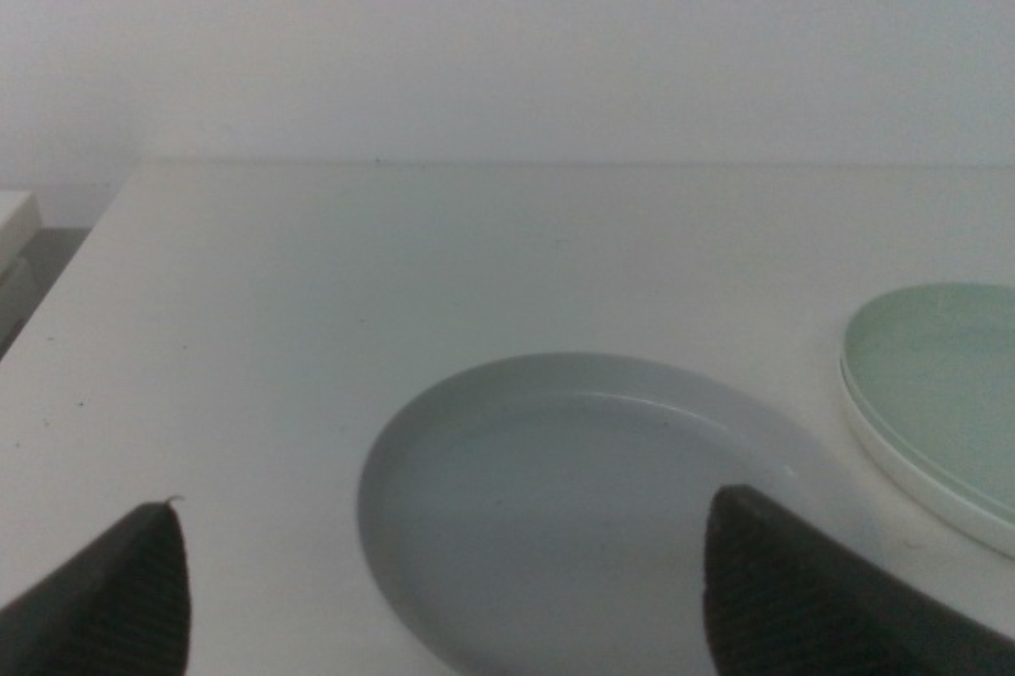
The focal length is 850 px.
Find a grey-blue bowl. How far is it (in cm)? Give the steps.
Pixel: (589, 491)
Edges: (358, 514), (867, 514)
Apparent size = 867 − 358 = 509 px
True size ≈ 18.2 cm
Distance = focal length × true size ÷ apparent size = 850 × 18.2 ÷ 509 = 30.4 cm
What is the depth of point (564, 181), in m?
0.578
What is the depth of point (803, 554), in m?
0.094
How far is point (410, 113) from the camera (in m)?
0.590
